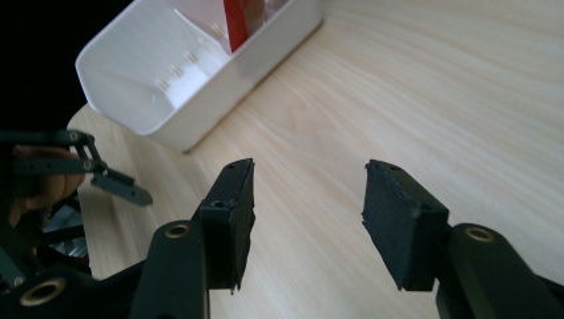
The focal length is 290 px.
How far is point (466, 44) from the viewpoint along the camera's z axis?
21.6cm

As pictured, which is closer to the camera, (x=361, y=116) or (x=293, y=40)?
(x=361, y=116)

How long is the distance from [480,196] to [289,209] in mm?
123

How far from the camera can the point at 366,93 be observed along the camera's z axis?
0.775 ft

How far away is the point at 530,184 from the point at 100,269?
353 millimetres

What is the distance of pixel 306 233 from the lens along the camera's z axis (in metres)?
0.205

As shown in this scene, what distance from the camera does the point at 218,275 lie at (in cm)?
7.5

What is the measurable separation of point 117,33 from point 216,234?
336 mm

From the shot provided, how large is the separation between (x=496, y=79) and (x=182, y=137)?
0.256 metres

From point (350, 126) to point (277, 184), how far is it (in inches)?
2.91

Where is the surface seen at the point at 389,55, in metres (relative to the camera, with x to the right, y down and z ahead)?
(0.091, -0.088, 0.244)

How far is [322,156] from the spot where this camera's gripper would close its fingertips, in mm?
119

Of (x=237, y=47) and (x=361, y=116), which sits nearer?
(x=361, y=116)

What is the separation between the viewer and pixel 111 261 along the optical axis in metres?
0.281

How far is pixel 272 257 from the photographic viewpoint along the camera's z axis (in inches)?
8.21

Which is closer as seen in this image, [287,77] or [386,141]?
[386,141]

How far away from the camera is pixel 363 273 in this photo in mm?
176

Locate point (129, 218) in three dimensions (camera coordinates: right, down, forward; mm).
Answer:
(-157, 61, 297)

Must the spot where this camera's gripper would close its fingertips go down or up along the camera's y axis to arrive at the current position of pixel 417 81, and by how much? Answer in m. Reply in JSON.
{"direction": "up", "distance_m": 0.066}

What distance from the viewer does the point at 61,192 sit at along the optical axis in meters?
0.234

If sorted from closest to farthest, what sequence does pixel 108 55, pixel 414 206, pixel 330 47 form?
pixel 414 206
pixel 330 47
pixel 108 55

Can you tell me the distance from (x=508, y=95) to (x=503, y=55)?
0.112 ft

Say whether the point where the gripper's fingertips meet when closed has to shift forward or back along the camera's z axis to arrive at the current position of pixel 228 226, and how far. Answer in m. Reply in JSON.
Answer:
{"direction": "back", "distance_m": 0.042}

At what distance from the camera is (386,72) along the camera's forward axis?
0.779 ft

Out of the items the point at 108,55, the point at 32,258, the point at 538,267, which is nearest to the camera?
the point at 538,267

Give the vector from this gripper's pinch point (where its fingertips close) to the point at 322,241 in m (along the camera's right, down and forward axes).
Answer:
(0.019, 0.049, 0.085)

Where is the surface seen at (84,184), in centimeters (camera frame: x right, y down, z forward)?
(-25.2, 3.2, 36.7)
